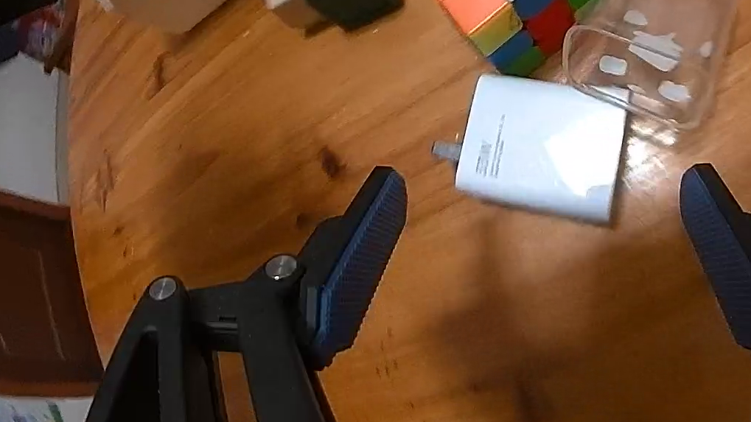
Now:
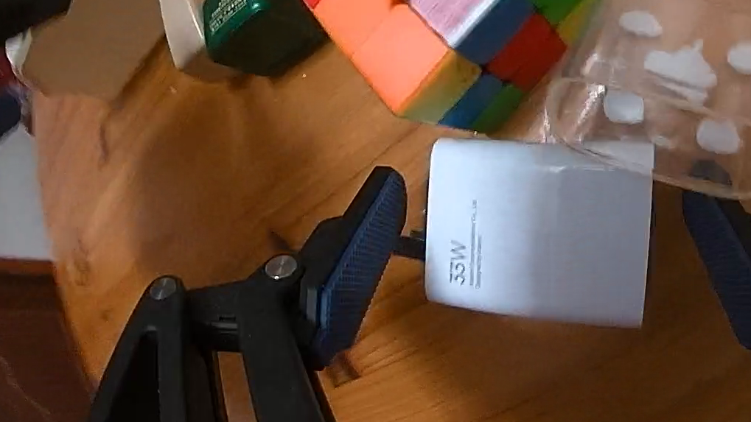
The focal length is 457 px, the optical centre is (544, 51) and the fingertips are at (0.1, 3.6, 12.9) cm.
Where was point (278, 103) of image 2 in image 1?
[348, 50]
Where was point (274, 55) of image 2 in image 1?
[354, 12]
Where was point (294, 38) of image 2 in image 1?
out of view
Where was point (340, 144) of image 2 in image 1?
[399, 82]
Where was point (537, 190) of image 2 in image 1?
[546, 112]
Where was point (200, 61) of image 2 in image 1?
[295, 4]
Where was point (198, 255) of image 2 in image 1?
[244, 167]
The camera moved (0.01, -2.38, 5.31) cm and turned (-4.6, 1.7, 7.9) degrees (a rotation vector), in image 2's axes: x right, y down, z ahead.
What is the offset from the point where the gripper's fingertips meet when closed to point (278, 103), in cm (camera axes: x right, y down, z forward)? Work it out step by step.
Same point in image 1: (348, 50)
Lens distortion: too large to triangulate
Depth ≈ 15.5 cm
Right of the camera ≈ -10.3 cm
Down from the camera ≈ 2.0 cm
From the fingertips = (right, down, depth) - fingertips = (-10.3, 2.0, 15.5) - (0.1, 3.6, 12.9) = (-10.4, -1.6, 2.6) cm
Would closing now pinch that exact spot? no
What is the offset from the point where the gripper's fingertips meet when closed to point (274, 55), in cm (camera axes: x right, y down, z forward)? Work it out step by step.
Same point in image 1: (354, 12)
Lens distortion: too large to triangulate
Depth ≈ 14.5 cm
Right of the camera ≈ -9.8 cm
Down from the camera ≈ 0.1 cm
From the fingertips = (right, down, depth) - fingertips = (-9.8, 0.1, 14.5) - (0.1, 3.6, 12.9) = (-9.9, -3.5, 1.6) cm
Would closing now pinch that exact spot? no
